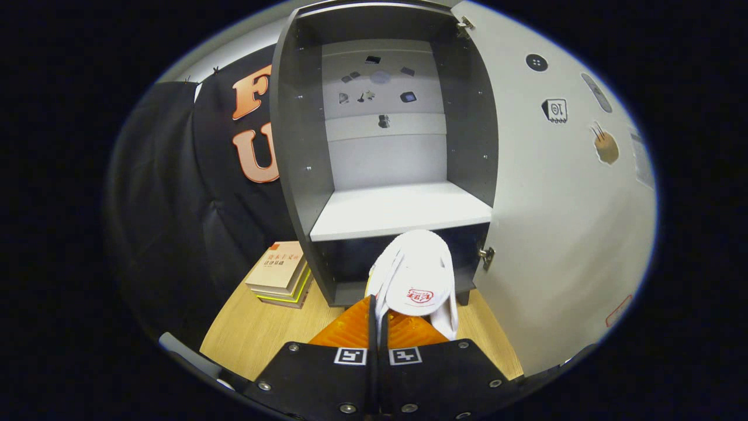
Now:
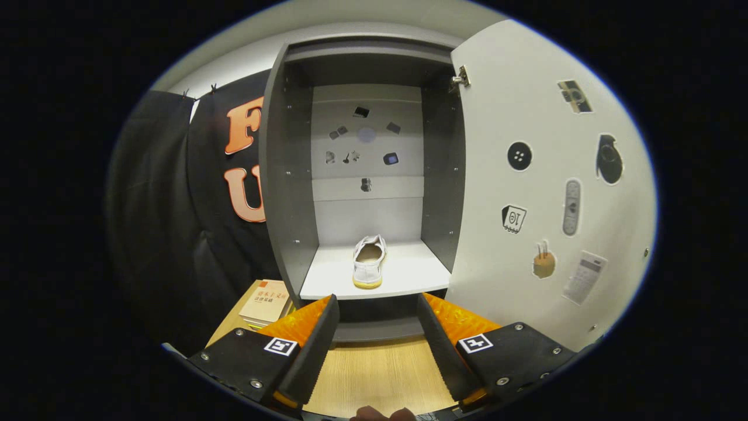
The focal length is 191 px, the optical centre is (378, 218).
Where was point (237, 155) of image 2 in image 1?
[245, 118]
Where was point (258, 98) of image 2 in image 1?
[264, 67]
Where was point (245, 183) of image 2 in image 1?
[255, 143]
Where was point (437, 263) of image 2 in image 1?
[473, 198]
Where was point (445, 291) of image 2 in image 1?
[488, 226]
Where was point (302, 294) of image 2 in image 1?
[313, 235]
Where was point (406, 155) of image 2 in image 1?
[423, 94]
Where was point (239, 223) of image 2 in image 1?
[250, 187]
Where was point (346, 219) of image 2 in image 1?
[365, 161]
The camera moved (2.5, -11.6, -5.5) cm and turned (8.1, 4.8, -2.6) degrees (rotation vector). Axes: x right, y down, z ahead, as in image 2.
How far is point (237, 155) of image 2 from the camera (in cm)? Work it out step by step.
Match in image 1: (245, 118)
Lens distortion: too large to triangulate
Depth ≈ 60.5 cm
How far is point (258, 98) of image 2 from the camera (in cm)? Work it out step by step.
Match in image 1: (264, 67)
Lens distortion: too large to triangulate
Depth ≈ 53.6 cm
